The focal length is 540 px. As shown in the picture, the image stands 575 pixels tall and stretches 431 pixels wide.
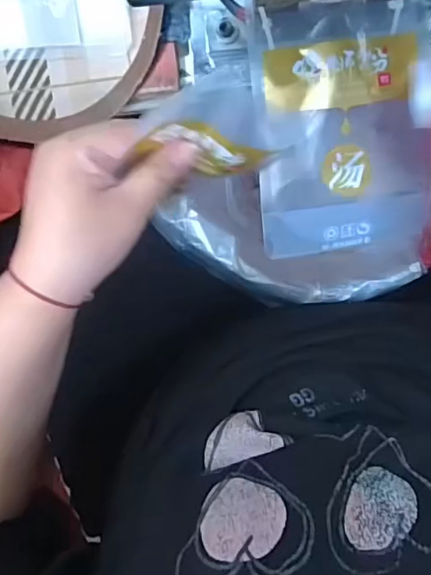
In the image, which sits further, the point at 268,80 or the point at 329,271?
the point at 329,271

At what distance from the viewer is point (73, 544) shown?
33.6 cm

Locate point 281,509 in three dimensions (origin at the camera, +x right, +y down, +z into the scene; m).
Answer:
(0.035, 0.115, 0.289)

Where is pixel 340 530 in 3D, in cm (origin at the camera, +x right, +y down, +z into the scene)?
(6.1, 11.8, 27.2)

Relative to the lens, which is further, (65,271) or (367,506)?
(65,271)

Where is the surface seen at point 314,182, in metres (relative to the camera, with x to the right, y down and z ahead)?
(0.066, -0.070, 0.356)

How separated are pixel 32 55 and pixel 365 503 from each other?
14.85 inches

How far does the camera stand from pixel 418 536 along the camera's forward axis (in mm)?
265

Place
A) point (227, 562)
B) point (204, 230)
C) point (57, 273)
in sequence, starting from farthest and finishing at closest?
point (204, 230) > point (57, 273) > point (227, 562)

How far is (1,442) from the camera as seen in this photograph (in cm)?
34.3

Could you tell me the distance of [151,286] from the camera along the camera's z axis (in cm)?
62.4

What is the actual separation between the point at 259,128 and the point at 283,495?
0.737 ft

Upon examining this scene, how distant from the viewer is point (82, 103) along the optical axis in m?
0.41

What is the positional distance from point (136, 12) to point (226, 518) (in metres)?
0.34

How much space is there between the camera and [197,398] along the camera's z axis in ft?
1.40

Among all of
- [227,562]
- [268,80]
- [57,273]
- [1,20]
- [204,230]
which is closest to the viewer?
[227,562]

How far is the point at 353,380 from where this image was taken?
1.233ft

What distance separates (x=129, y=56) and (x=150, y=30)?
0.03 metres

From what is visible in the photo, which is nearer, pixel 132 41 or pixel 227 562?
pixel 227 562

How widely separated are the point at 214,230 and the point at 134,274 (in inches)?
4.23

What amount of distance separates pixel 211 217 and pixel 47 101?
224 mm

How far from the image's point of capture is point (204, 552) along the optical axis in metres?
0.28

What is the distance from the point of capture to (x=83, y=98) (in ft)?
1.34
